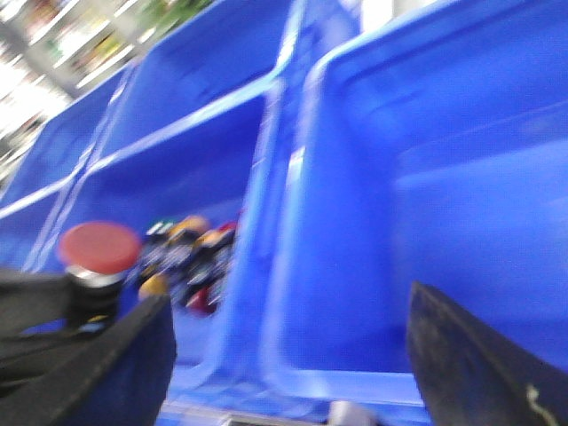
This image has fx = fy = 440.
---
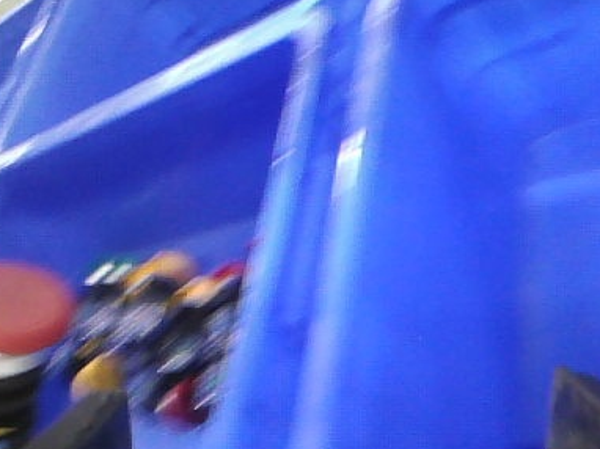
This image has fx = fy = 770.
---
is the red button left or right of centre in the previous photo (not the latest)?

left

